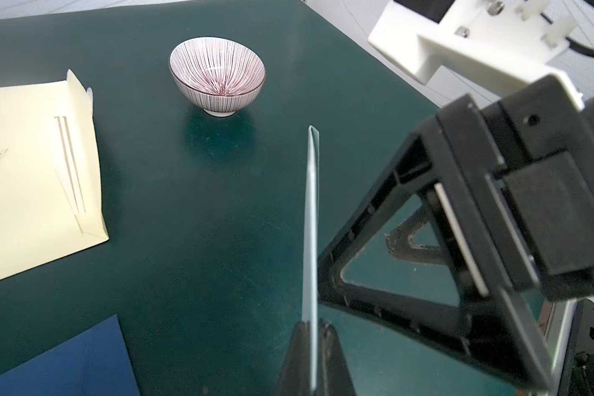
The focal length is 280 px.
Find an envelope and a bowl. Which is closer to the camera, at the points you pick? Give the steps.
Envelope: pixel (13, 151), depth ≈ 27.2 cm
Bowl: pixel (216, 69), depth ≈ 38.2 cm
Compare the depths: 27.2 < 38.2
Closer: envelope
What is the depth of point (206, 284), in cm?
25.0
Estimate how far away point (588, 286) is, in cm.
7.1
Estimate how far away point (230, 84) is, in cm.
38.9
